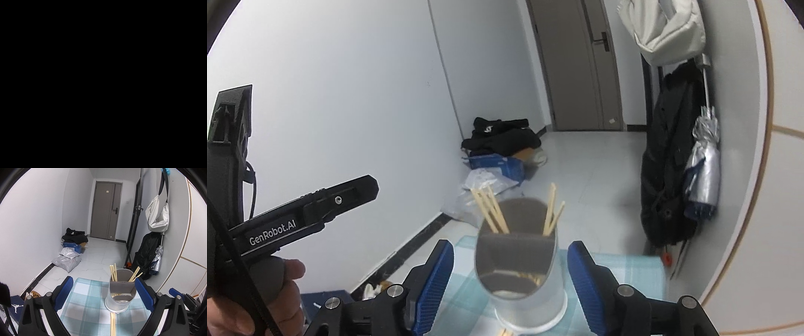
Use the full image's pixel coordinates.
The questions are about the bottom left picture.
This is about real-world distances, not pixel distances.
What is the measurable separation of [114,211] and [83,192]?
112.6 cm

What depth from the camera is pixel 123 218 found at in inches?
88.40

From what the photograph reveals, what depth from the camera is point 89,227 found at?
2.524 metres

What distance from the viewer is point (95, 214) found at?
2.320 metres

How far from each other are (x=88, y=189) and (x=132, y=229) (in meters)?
1.727

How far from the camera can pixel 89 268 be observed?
3.995 feet

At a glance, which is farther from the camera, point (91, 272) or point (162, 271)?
point (91, 272)

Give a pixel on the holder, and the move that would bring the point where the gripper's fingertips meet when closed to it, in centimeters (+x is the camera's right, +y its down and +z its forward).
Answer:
[121, 292], offset (7.5, 11.8, 18.0)

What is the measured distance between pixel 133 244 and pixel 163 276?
107.3 centimetres

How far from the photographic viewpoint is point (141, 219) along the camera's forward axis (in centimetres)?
103.6

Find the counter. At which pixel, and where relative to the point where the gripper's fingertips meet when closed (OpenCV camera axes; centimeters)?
(85, 298), offset (-8.7, 17.3, 21.5)

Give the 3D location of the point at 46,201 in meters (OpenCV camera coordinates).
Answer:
(-0.713, -0.685, 0.622)

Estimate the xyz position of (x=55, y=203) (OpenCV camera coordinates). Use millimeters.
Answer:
(-687, -754, 789)

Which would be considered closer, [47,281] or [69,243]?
[47,281]

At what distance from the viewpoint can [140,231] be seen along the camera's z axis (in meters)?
1.110

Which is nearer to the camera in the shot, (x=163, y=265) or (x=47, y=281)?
(x=163, y=265)

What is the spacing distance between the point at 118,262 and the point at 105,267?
1.072ft

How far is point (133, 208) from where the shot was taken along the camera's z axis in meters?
2.019

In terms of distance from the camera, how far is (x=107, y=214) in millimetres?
2270
